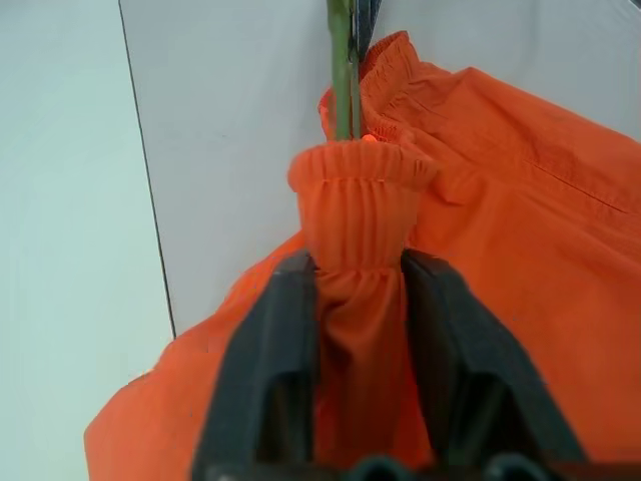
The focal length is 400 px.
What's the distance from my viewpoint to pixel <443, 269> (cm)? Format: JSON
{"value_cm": 7.9}

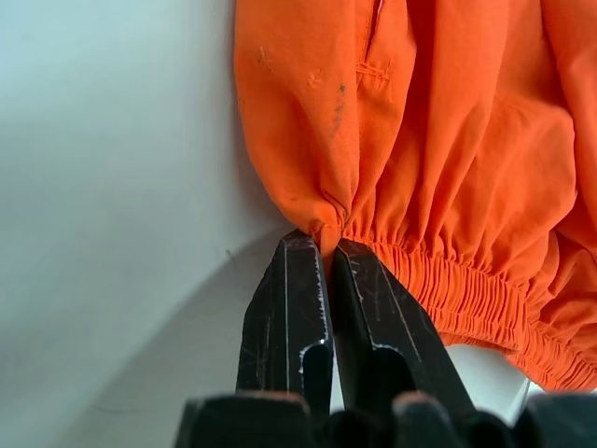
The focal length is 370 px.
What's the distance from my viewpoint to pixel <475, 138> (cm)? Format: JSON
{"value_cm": 10.4}

